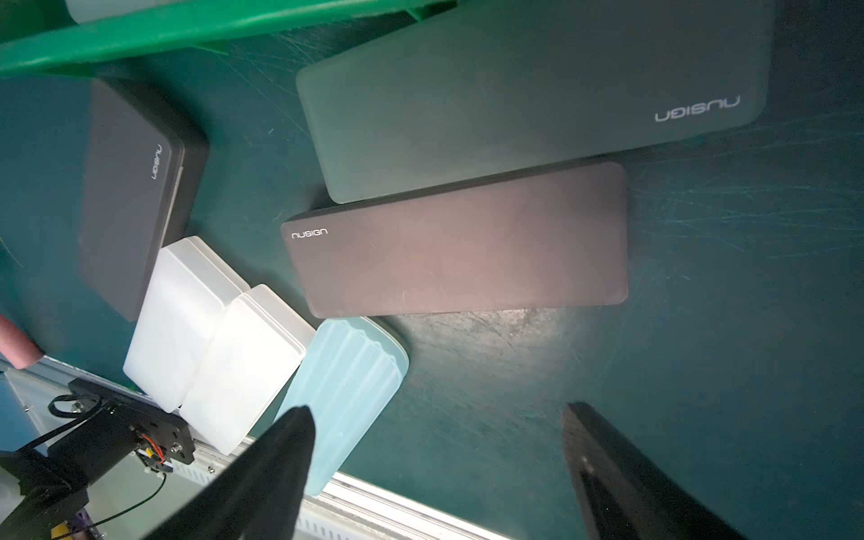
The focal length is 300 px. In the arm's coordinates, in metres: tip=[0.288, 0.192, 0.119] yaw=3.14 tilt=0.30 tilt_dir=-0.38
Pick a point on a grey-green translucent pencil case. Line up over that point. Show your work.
Grey-green translucent pencil case: pixel (528, 103)
Going straight down, the gripper lands at: (475, 298)
Gap right in the image ~ 0.019 m
Gap up in the image ~ 0.095 m
Image right, in the arm's axes = (cos(yaw), sin(yaw)) = (cos(3.14), sin(3.14)) = (-1.000, 0.002)
Image up, in the arm's axes = (-sin(yaw), cos(yaw)) = (-0.002, -1.000)
Move = gap right * image right + gap up * image up = 0.019 * (-1.000, 0.002) + 0.095 * (-0.002, -1.000) = (-0.019, -0.095) m
New position = tip + move = (0.288, 0.192) + (-0.019, -0.095) = (0.269, 0.097) m
Distance to move = sqrt((-0.019)**2 + (-0.095)**2) = 0.097 m
Lined up before the move (within 0.02 m)? 0.097 >= 0.02, so no
